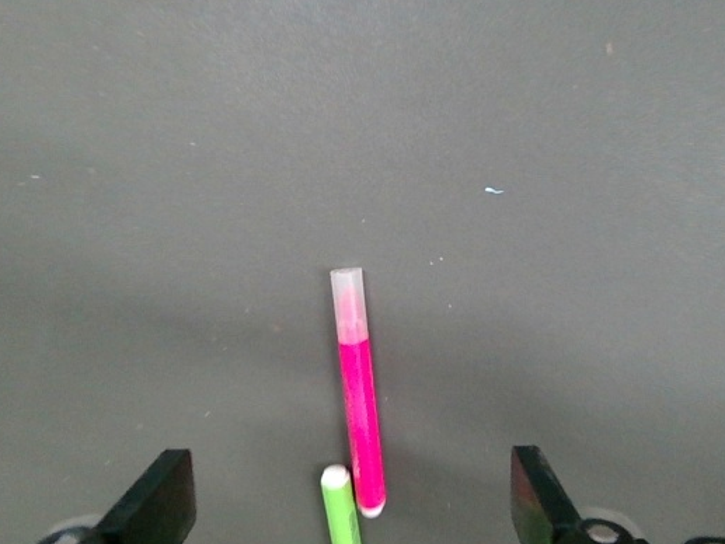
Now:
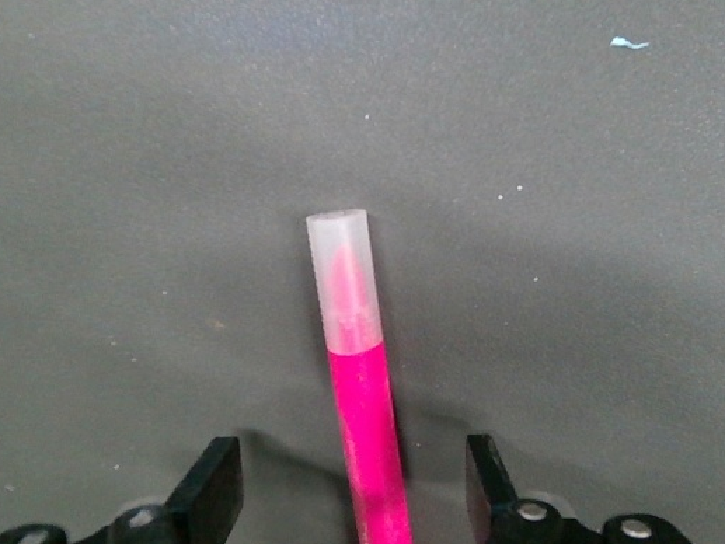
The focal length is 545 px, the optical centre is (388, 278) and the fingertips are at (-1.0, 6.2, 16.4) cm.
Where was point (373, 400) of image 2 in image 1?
[362, 371]
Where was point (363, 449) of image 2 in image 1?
[356, 398]
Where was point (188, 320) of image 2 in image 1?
[259, 325]
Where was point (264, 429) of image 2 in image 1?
[297, 389]
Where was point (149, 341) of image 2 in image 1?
[235, 338]
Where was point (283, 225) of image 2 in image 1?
[316, 275]
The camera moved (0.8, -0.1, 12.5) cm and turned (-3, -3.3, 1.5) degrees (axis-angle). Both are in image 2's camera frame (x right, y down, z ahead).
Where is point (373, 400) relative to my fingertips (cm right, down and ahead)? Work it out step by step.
Match in image 1: (362, 371)
Lens distortion: small
Without the rotation = (362, 371) rotated by (3, 3.3, -1.5) degrees = (396, 342)
Disparity in y = 342 - 400 = -58 px
Pixels from centre = 342 - 278 = 64 px
Depth = (focal length * move down - pixels from centre * move ahead) / disparity = (545 * (-0.1) - 64 * 12.5) / (-58) = (-54.5 - 800) / (-58) = -854.5 / (-58) = 14.7 cm
Right of the camera = (x - centre x) * depth / focal length = (373 - 388) * 14.7 / 545 = -0.4 cm
Down from the camera = (y - centre y) * depth / focal length = (400 - 278) * 14.7 / 545 = 3.3 cm
From the fingertips = (right, down, depth) - fingertips = (-0.4, 3.3, 14.7) - (-1.0, 6.2, 16.4) = (0.6, -2.9, -1.7) cm
Would the fingertips close on that exact spot? no
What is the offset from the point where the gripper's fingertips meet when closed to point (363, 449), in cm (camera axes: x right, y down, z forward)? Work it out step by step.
Match in image 1: (356, 398)
Lens distortion: small
Without the rotation = (356, 398) rotated by (3, 3.3, -1.5) degrees = (390, 369)
Disparity in y = 369 - 449 = -80 px
Pixels from centre = 369 - 278 = 91 px
Depth = (focal length * move down - pixels from centre * move ahead) / disparity = (545 * (-0.1) - 91 * 12.5) / (-80) = (-54.5 - 1137.5) / (-80) = -1192 / (-80) = 14.9 cm
Right of the camera = (x - centre x) * depth / focal length = (363 - 388) * 14.9 / 545 = -0.7 cm
Down from the camera = (y - centre y) * depth / focal length = (449 - 278) * 14.9 / 545 = 4.7 cm
From the fingertips = (right, down, depth) - fingertips = (-0.7, 4.7, 14.9) - (-1.0, 6.2, 16.4) = (0.3, -1.5, -1.5) cm
Would the fingertips close on that exact spot? maybe
